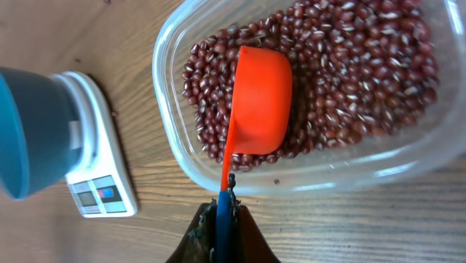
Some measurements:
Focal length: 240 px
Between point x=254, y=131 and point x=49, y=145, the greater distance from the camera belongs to point x=49, y=145.
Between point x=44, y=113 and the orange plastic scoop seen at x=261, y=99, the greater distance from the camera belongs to point x=44, y=113.
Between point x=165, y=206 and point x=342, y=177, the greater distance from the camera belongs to point x=165, y=206.
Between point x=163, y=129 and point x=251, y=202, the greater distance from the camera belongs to point x=163, y=129.
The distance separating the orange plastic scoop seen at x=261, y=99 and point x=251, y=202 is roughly 13.2 cm.
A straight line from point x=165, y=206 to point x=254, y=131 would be 21.8 cm long.
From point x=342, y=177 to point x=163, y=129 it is 21.3 cm.
